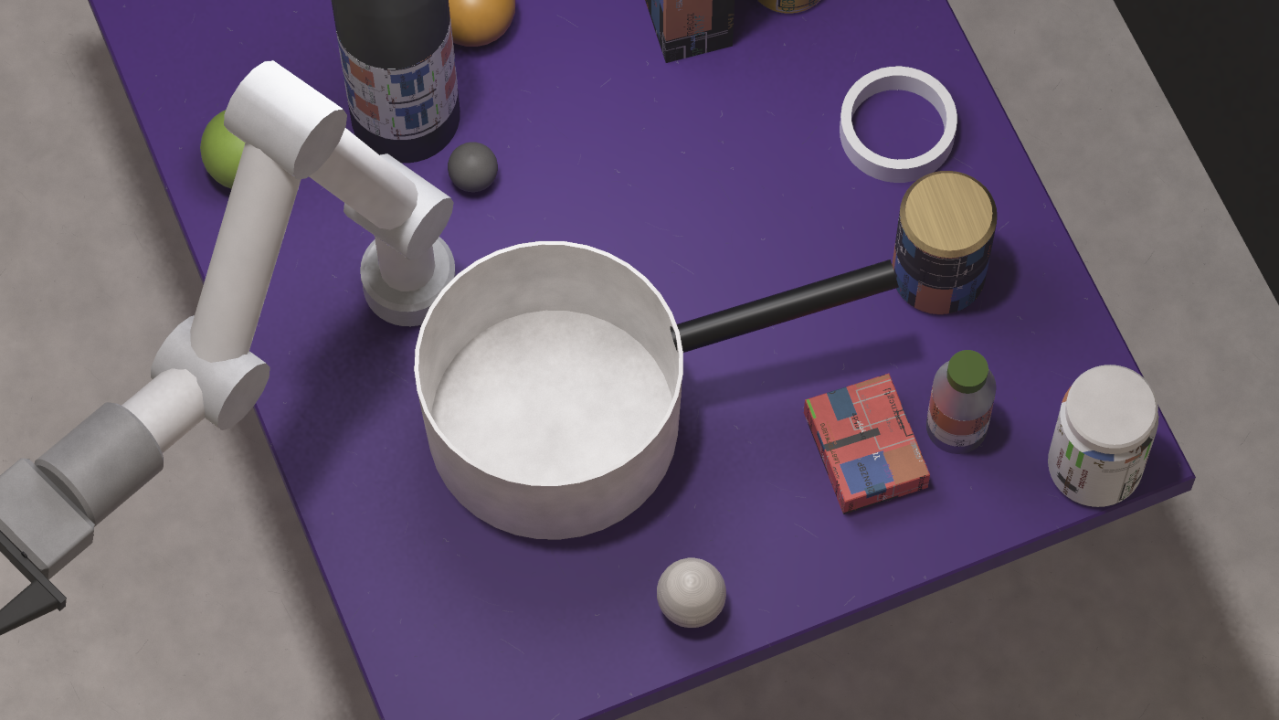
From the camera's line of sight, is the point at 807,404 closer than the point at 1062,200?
Yes

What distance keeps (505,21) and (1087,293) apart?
0.512m

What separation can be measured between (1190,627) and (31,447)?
1.111 meters

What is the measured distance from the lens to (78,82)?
355.2 centimetres

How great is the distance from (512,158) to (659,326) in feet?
0.744

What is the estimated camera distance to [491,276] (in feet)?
8.850

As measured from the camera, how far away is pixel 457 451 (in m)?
2.607

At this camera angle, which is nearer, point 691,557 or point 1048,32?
point 691,557

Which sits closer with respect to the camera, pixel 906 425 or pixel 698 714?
pixel 906 425

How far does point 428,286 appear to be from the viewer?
2751 mm

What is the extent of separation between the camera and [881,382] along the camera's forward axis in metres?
2.724

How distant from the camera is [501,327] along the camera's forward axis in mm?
2770

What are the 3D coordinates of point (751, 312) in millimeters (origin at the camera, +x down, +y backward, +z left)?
(-35, -2641, -83)

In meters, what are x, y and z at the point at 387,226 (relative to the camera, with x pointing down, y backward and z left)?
(-0.099, -2.627, 0.186)

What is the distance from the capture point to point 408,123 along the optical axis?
277.4 centimetres

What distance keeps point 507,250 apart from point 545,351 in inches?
4.67

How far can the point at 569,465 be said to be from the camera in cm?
272.2
